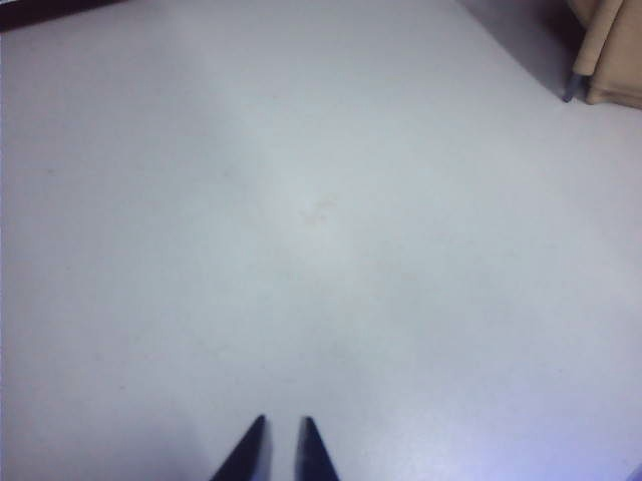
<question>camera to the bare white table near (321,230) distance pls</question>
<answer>194 millimetres</answer>
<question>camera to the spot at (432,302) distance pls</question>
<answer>186 millimetres</answer>
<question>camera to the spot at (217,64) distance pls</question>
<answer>232 millimetres</answer>
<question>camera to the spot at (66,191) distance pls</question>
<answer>181 millimetres</answer>
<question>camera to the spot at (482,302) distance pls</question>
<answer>190 millimetres</answer>
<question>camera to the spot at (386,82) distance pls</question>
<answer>249 millimetres</answer>
